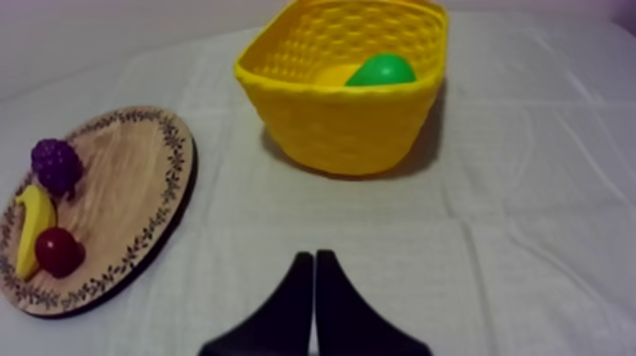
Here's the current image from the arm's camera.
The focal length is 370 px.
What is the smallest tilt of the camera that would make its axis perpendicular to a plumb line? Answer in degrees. approximately 48°
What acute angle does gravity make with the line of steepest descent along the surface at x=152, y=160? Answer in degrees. approximately 83°
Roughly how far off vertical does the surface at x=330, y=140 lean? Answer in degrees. approximately 5°
